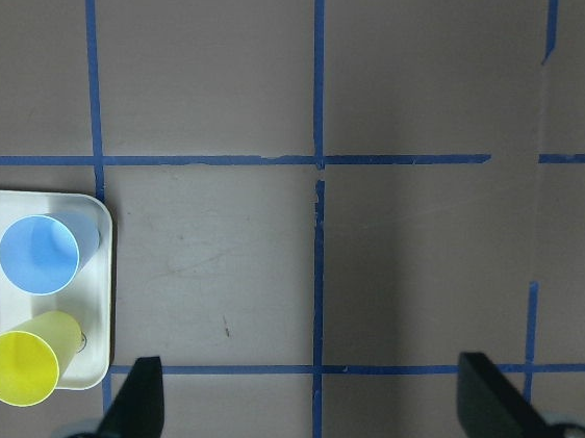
Q: Report fingertip-to-cup at <44, 249> range. In cm, please. Answer in a sentence.
A: Measured from the fingertips, the cup at <44, 249> is 42.2 cm away.
